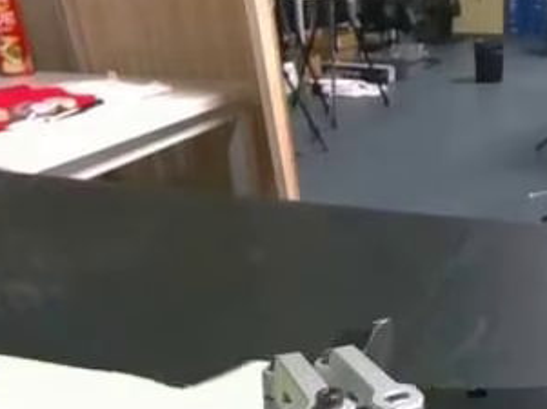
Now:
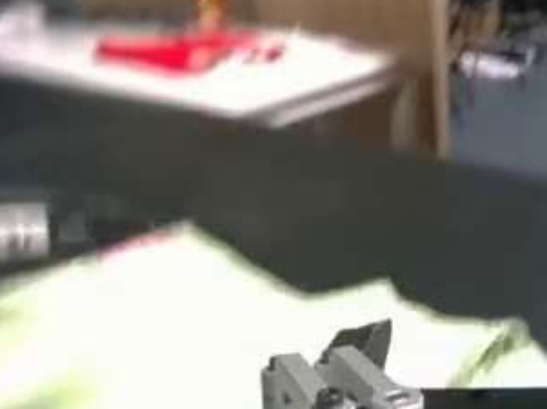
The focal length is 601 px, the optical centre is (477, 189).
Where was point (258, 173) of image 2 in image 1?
[56, 235]
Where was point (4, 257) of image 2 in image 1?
out of view
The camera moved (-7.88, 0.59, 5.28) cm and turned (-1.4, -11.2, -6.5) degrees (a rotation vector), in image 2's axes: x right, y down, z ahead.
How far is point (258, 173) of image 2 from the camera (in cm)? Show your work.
Same point in image 1: (56, 235)
Lens distortion: too large to triangulate
Estimated depth: about 64.9 cm
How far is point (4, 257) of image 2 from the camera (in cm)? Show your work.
Same point in image 1: out of view, so can't triangulate
Estimated depth: about 47.7 cm
